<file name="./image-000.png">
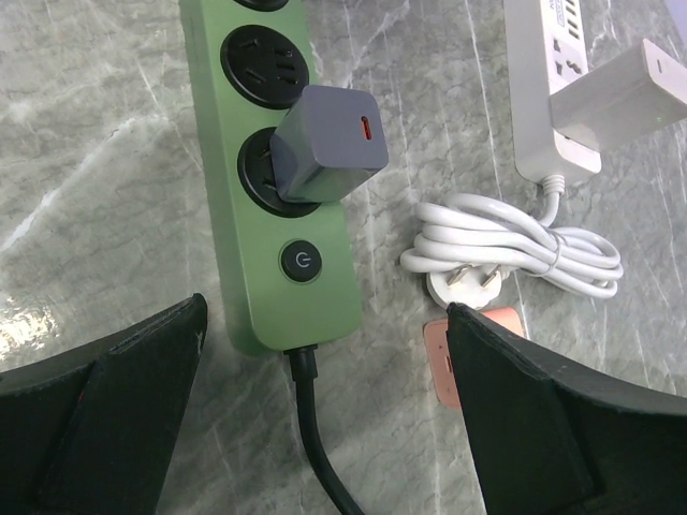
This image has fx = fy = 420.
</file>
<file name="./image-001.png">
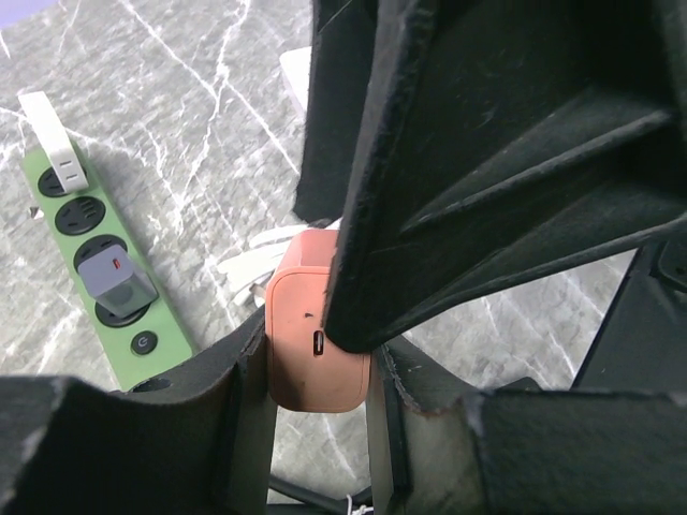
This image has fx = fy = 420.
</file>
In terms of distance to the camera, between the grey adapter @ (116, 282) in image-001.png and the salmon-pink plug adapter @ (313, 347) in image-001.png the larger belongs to the grey adapter.
